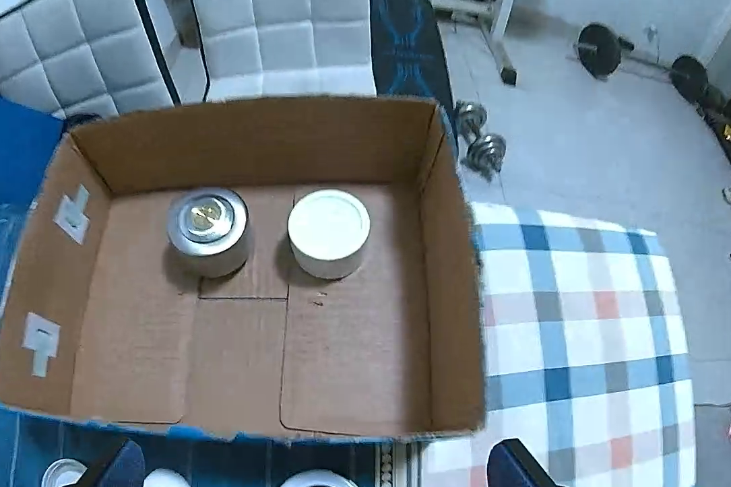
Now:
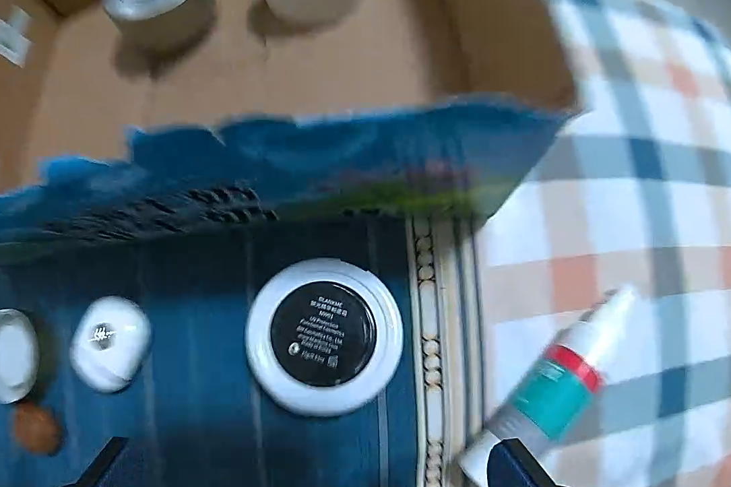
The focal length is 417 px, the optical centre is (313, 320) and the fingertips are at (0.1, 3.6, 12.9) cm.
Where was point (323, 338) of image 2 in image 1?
out of view
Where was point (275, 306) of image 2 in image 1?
out of view
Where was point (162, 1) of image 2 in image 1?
[215, 244]
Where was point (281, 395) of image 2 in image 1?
out of view
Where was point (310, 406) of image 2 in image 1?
out of view
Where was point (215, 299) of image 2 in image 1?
[244, 484]
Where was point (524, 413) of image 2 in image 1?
out of view
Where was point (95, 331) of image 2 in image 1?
out of view
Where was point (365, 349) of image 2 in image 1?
out of view
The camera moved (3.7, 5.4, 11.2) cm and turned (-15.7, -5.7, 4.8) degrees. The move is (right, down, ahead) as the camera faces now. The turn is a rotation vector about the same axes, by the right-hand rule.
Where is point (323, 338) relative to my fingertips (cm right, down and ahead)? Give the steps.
Match in image 1: out of view, so can't triangulate
Estimated depth ~ 19.0 cm
Right of the camera = (x - centre x) * depth / focal length = (323 - 313) * 19.0 / 417 = 0.5 cm
Down from the camera = (y - centre y) * depth / focal length = (338 - 320) * 19.0 / 417 = 0.8 cm
Offset = (right, down, depth) - fingertips = (0.5, 0.8, 19.0) - (0.1, 3.6, 12.9) = (0.4, -2.8, 6.1) cm
Between the fingers? no
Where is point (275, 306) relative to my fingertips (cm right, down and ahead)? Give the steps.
Match in image 1: out of view, so can't triangulate
Estimated depth ~ 19.3 cm
Right of the camera = (x - centre x) * depth / focal length = (275 - 313) * 19.3 / 417 = -1.8 cm
Down from the camera = (y - centre y) * depth / focal length = (306 - 320) * 19.3 / 417 = -0.6 cm
Offset = (right, down, depth) - fingertips = (-1.8, -0.6, 19.3) - (0.1, 3.6, 12.9) = (-1.9, -4.2, 6.4) cm
Between the fingers? no
